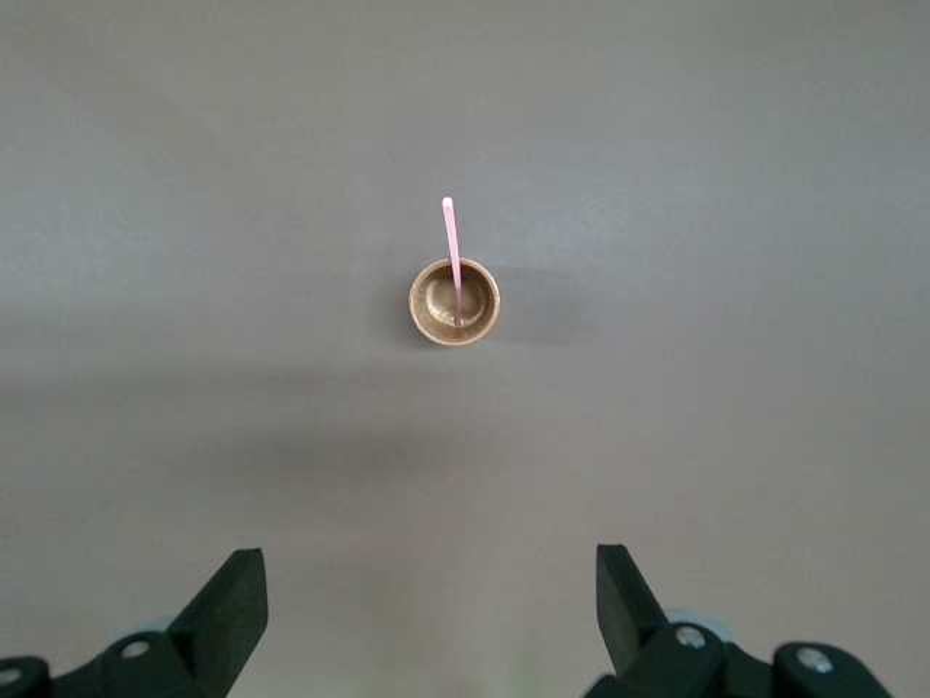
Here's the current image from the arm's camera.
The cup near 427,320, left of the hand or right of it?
Left

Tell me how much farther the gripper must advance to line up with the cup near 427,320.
40.7 cm

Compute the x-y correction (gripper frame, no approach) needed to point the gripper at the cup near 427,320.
Left by 2.6 cm; up by 4.4 cm

